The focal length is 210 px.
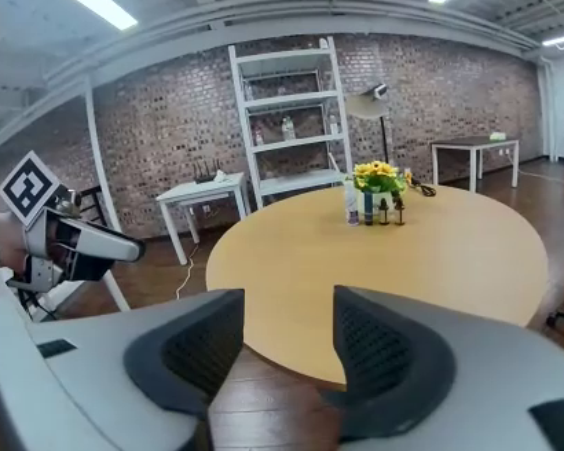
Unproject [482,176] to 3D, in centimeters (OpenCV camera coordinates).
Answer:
(363.4, -72.9, 275.9)

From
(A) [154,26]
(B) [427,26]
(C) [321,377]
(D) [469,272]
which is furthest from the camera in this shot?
(B) [427,26]

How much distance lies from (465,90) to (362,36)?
2041 millimetres

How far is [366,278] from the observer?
1.370 feet

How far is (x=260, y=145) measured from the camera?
2.015 meters

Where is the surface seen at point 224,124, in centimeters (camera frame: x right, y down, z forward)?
(-73.2, -123.9, 234.6)

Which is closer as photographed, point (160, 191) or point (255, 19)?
point (255, 19)

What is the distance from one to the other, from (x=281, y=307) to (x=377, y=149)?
2777 millimetres

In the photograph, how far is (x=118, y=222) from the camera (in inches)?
108.26

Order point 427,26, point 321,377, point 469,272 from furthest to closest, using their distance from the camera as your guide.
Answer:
1. point 427,26
2. point 469,272
3. point 321,377

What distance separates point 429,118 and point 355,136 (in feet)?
4.285

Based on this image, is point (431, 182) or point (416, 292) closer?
point (416, 292)

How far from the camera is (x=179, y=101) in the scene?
219.2 centimetres

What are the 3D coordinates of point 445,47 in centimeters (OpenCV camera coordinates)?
(261.4, -272.1, 196.3)

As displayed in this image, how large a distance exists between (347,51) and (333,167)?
1597 mm

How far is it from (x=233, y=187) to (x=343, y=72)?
81.20 inches

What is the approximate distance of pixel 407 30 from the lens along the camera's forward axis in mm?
1871

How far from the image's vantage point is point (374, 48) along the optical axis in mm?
2023

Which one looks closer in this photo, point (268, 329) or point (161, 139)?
point (268, 329)

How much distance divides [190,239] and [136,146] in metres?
1.470

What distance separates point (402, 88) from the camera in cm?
223.6

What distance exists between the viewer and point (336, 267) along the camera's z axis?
0.478 metres

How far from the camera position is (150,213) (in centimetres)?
273.0
